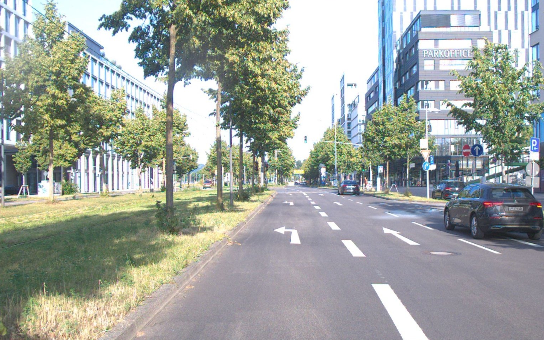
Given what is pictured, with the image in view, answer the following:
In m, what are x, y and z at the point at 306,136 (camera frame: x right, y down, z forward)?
(4.03, -3.78, 67.42)

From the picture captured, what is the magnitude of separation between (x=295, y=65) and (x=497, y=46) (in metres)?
13.0

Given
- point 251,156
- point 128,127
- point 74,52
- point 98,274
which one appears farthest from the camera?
point 128,127

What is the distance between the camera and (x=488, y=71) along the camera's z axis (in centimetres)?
2421

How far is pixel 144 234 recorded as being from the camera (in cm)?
1426

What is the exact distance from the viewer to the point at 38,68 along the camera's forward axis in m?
32.2

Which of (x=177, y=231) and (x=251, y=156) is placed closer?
(x=177, y=231)

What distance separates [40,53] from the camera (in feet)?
111

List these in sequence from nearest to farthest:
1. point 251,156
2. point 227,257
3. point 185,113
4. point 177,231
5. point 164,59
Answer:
1. point 227,257
2. point 177,231
3. point 164,59
4. point 251,156
5. point 185,113

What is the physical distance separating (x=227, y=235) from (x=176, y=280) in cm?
640

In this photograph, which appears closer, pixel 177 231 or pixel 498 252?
pixel 498 252

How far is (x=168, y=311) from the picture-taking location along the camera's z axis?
666 cm

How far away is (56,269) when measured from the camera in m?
8.92

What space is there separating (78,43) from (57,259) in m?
27.6

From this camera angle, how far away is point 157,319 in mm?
6193

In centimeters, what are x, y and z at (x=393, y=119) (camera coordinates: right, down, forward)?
(943, -375, 4414)

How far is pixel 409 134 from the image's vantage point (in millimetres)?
43820

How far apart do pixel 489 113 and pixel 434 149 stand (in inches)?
825

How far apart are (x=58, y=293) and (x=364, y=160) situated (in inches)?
2430

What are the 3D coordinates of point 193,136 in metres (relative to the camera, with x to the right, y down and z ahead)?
(-7.90, -3.21, 58.48)

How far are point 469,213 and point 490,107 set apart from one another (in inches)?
361

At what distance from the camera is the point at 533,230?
43.7 feet

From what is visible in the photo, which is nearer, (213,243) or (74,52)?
(213,243)
